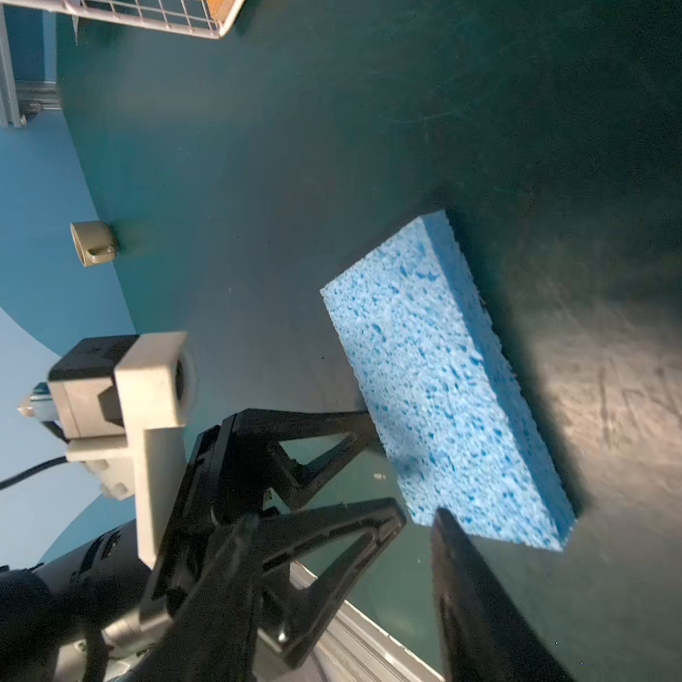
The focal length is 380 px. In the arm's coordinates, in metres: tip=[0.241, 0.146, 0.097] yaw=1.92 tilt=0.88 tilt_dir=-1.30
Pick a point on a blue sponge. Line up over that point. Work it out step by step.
Blue sponge: at (466, 448)
Spot straight below the gripper: (490, 405)
Offset right in the picture ≈ -0.006 m
Offset up in the picture ≈ -0.023 m
Picture right, in the arm's axes = (cos(yaw), sin(yaw)) = (cos(1.92), sin(1.92)) = (-0.342, 0.940)
Picture up, in the arm's axes = (-sin(yaw), cos(yaw)) = (-0.940, -0.342)
Move = offset right · picture right + offset up · picture up = -0.006 · (-0.342, 0.940) + (-0.023) · (-0.940, -0.342) = (0.024, 0.002) m
New position = tip + move = (0.241, 0.146) + (0.024, 0.002) = (0.265, 0.148) m
Distance to move = √(0.024² + 0.002²) = 0.024 m
Lined up to begin with (within 0.02 m)? 0.024 ≥ 0.02, so no
